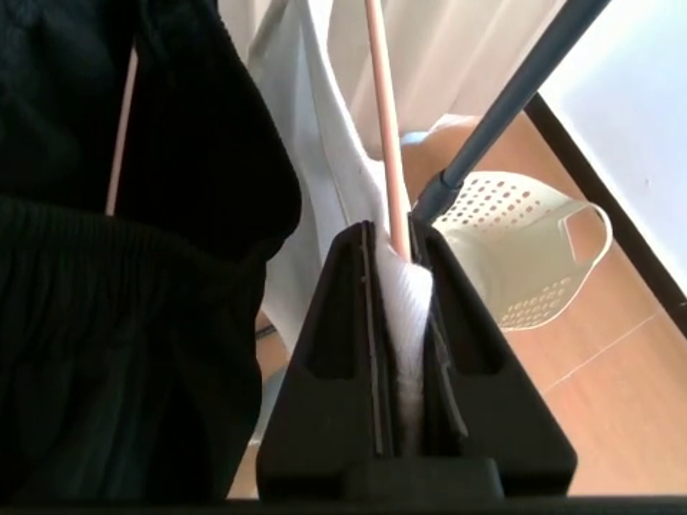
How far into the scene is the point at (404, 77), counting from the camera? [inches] Estimated at 42.0 in.
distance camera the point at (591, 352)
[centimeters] Maybe 127.5 cm.
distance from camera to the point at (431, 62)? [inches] It's about 41.7 in away.
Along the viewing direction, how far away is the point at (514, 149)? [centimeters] 151.5 cm, roughly.
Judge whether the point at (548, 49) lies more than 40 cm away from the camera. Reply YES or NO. NO
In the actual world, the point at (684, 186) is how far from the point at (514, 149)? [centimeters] 50.3 cm or so.
